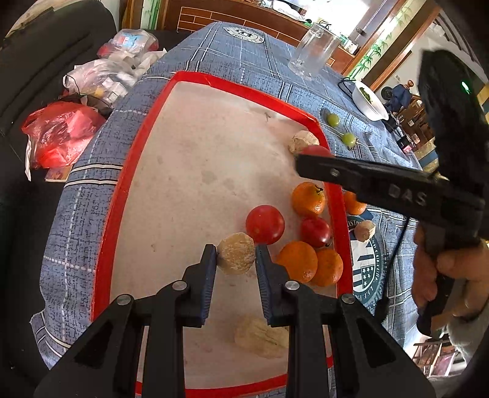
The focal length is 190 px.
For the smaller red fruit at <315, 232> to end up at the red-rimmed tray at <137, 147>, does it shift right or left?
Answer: left
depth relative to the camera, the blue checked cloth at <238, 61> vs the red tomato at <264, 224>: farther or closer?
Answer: farther
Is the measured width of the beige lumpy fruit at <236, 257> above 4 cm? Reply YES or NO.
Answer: NO
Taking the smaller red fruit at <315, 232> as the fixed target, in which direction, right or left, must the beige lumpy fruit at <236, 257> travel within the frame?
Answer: right
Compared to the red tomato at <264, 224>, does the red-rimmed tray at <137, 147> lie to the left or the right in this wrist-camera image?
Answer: left
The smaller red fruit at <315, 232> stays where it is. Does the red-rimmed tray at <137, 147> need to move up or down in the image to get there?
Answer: down
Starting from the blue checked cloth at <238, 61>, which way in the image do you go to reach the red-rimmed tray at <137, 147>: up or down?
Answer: down
